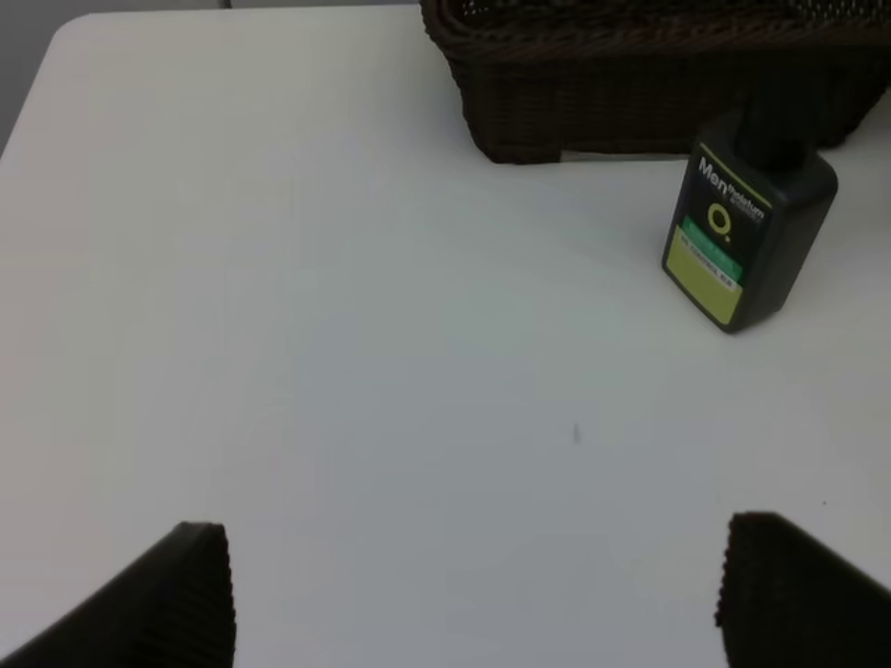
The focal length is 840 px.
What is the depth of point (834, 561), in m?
0.103
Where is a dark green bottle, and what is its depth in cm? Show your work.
Pixel: (759, 191)
Opposite edges: (688, 167), (819, 228)
Size in the image = sqrt((819 - 688)**2 + (228 - 167)**2) = 145 px
True size ~ 6.4 cm
Distance from the camera = focal length * true size / size in the image = 840 * 6.4 / 145 = 37.1 cm
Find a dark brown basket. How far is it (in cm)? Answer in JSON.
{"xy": [554, 75], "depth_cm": 45.7}
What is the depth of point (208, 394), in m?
0.417
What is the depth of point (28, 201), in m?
0.502
